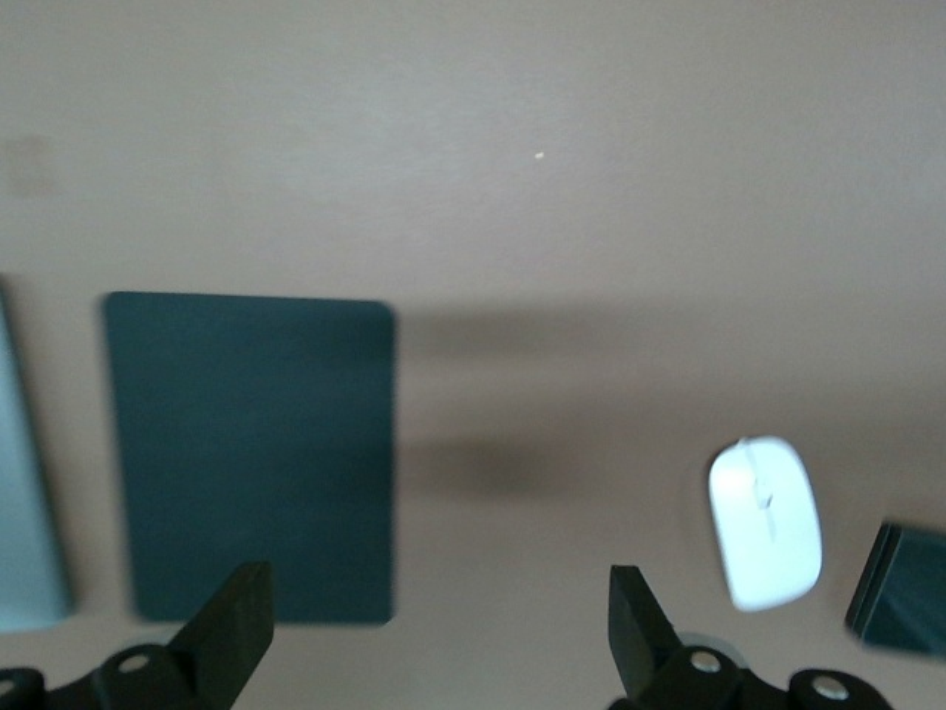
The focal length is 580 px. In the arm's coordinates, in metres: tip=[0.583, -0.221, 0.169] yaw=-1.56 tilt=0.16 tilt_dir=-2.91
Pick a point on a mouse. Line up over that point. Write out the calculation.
Mouse: at (766, 521)
Spot straight below the gripper: (448, 394)
Offset right in the picture ≈ 0.189 m
Offset up in the picture ≈ -0.082 m
Picture right, in the arm's axes = (cos(yaw), sin(yaw)) = (cos(-1.56), sin(-1.56)) = (0.011, -1.000)
Picture up, in the arm's axes = (-sin(yaw), cos(yaw)) = (1.000, 0.011)
Move = offset right × picture right + offset up × picture up = 0.189 × (0.011, -1.000) + (-0.082) × (1.000, 0.011) = (-0.080, -0.190) m
Goal = tip + move = (0.583, -0.221) + (-0.080, -0.190) = (0.503, -0.411) m
Length of the move = √((-0.080)² + (-0.190)²) = 0.206 m
Already lined up (within 0.02 m)? 0.206 ≥ 0.02, so no
